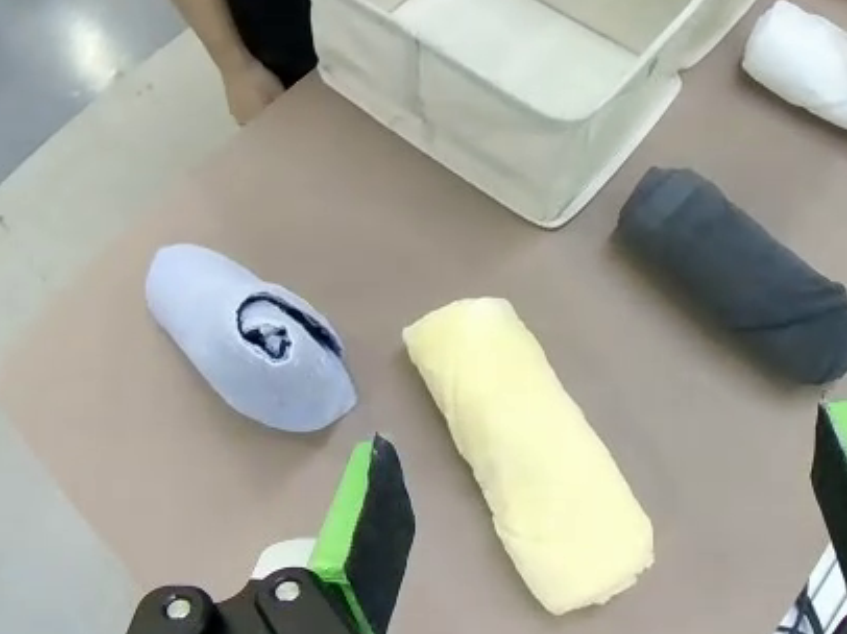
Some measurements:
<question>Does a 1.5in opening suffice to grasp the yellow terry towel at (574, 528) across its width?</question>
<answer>Nope</answer>
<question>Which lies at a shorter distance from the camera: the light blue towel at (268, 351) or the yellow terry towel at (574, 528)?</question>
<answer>It looks like the light blue towel is nearer.</answer>
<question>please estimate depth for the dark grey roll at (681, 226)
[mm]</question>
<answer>I'd say 547mm.</answer>
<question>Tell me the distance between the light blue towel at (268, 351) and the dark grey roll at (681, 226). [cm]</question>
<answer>Best guess: 31.1cm.</answer>
